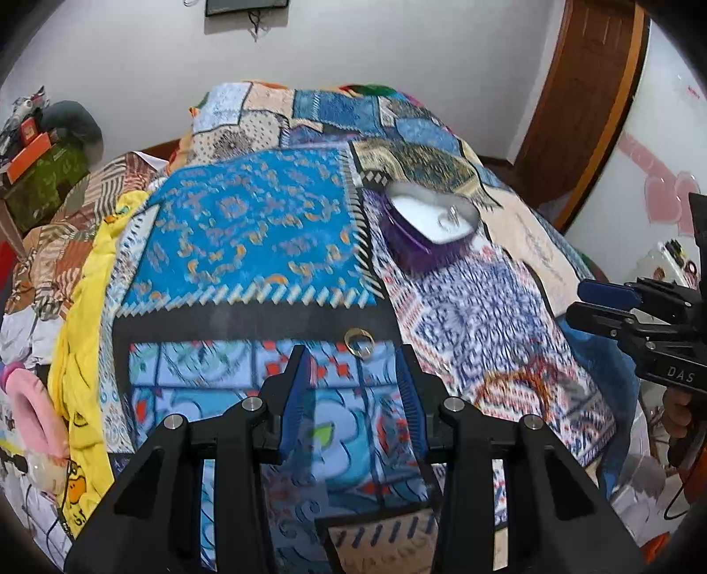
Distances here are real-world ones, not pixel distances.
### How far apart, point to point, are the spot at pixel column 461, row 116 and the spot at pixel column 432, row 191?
1.796 meters

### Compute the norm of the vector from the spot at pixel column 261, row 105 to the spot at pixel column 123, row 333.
0.616 meters

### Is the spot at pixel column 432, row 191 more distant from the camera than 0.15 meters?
Yes

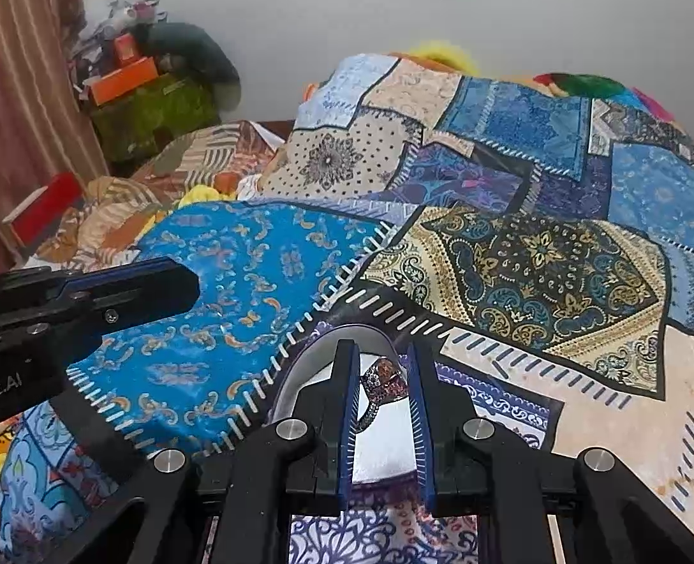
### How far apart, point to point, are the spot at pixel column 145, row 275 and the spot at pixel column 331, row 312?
0.148 meters

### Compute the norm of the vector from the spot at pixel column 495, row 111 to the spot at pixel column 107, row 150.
1.648 meters

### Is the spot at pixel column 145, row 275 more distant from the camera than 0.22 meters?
No

